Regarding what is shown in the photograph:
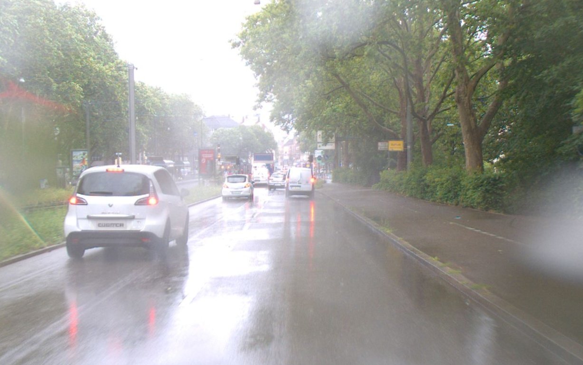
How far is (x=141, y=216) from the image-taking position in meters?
13.3

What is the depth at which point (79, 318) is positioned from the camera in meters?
13.2

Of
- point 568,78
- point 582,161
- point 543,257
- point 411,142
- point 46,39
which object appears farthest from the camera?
point 46,39

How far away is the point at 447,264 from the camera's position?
41.3 ft

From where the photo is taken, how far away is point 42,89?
2929 inches

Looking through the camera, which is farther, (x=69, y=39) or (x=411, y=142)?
(x=69, y=39)

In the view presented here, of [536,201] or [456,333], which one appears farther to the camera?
[536,201]

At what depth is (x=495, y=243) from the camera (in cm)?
1564

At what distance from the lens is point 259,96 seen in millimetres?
47827

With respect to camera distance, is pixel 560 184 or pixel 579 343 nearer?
pixel 579 343

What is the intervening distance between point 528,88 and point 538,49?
2186 millimetres

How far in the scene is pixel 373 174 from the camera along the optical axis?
67147 millimetres

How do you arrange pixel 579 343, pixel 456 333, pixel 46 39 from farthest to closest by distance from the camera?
pixel 46 39
pixel 456 333
pixel 579 343

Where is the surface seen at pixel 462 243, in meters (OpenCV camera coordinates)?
(3.59, 1.21, 15.97)

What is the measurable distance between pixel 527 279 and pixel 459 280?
3.05ft

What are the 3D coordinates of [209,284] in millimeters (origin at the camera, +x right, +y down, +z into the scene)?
(-1171, 1385, 11002)

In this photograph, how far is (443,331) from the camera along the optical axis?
7.70 m

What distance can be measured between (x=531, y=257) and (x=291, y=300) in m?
5.33

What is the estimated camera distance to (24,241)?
14.6 metres

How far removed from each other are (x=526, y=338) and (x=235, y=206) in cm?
3698

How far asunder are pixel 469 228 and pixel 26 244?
11.0 metres

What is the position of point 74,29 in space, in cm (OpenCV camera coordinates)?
(-2161, -1454, 7731)

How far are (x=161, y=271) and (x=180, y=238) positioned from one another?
2.88 m
